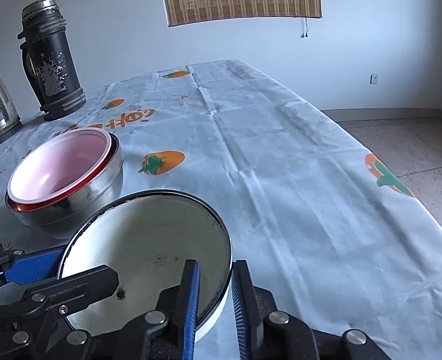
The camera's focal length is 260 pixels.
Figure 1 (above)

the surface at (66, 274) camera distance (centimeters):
12.7
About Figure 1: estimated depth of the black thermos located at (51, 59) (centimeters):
47.7
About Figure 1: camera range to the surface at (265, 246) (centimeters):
18.8
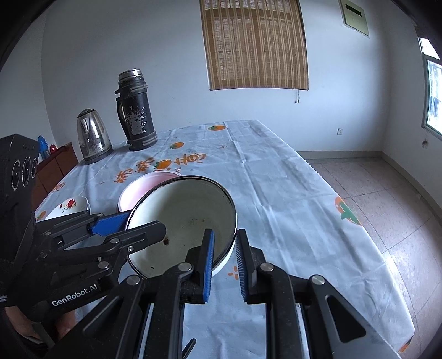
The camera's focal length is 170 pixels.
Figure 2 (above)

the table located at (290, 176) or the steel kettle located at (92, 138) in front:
table
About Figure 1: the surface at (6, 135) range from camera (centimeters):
54.8
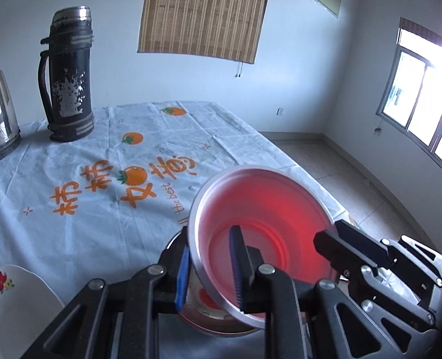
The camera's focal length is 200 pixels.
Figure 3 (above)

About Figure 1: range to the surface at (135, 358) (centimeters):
5.5
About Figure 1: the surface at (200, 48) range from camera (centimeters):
168.9
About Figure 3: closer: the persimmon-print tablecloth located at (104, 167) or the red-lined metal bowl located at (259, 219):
red-lined metal bowl
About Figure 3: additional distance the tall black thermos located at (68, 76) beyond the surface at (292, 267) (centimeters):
14.3
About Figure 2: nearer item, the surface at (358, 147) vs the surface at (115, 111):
surface at (115, 111)
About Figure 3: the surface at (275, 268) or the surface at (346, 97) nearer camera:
surface at (275, 268)
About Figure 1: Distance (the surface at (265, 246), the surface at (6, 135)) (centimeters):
77.5
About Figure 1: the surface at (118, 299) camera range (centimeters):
15.2
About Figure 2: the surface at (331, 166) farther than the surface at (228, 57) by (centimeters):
50.0
